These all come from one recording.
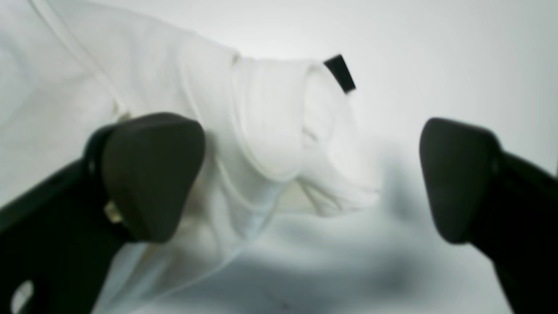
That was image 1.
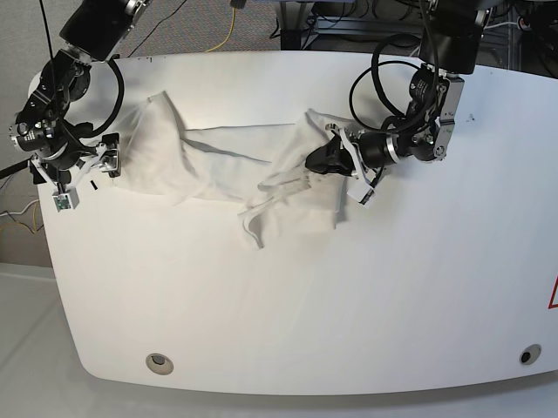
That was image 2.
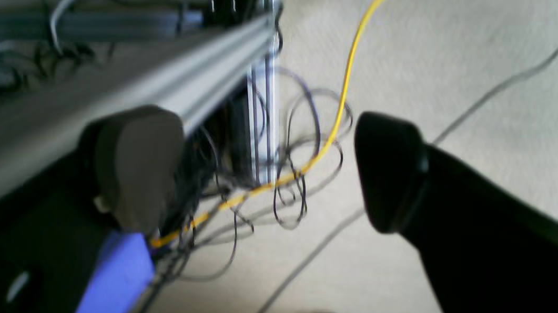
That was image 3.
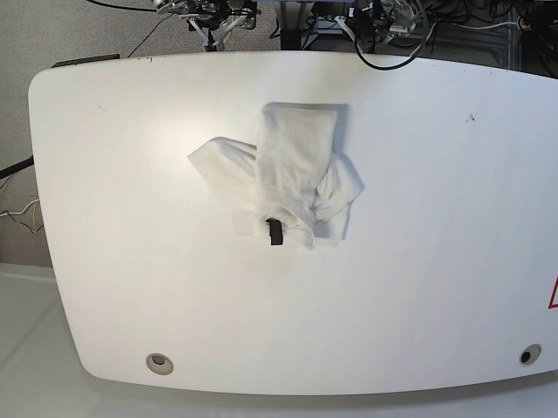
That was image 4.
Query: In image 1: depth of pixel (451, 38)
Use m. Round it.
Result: 0.18 metres
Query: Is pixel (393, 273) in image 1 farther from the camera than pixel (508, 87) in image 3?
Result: nope
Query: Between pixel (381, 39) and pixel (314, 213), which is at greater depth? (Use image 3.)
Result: pixel (314, 213)
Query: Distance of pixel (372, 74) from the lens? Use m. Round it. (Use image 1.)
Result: 0.18 metres
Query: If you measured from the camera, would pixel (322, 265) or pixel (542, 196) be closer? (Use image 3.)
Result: pixel (542, 196)
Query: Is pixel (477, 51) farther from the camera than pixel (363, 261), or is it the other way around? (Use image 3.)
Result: pixel (363, 261)
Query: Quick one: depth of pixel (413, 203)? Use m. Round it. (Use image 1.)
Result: 0.19 metres
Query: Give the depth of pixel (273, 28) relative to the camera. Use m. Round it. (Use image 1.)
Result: 0.18 metres
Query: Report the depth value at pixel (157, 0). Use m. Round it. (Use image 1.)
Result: 0.18 metres
